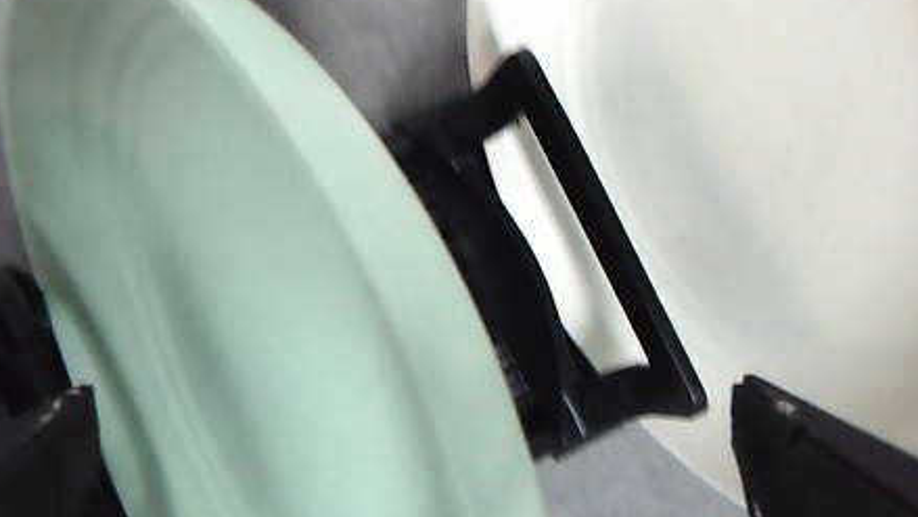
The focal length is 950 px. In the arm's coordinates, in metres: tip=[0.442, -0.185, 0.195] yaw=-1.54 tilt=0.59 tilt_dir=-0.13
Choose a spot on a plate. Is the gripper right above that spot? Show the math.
Plate: at (279, 386)
Spot straight below the gripper: (416, 413)
Gap right in the picture ≈ -0.023 m
Gap up in the picture ≈ 0.008 m
Picture right, in the arm's axes = (cos(yaw), sin(yaw)) = (cos(-1.54), sin(-1.54)) = (0.031, -1.000)
Picture up, in the arm's axes = (-sin(yaw), cos(yaw)) = (1.000, 0.031)
Move = gap right * picture right + gap up * picture up = -0.023 * (0.031, -1.000) + 0.008 * (1.000, 0.031) = (0.007, 0.023) m
Target = tip + move = (0.442, -0.185) + (0.007, 0.023) = (0.449, -0.162) m
Length of the move = sqrt(0.007^2 + 0.023^2) = 0.024 m
Lined up (within 0.02 m)? 0.024 >= 0.02, so no
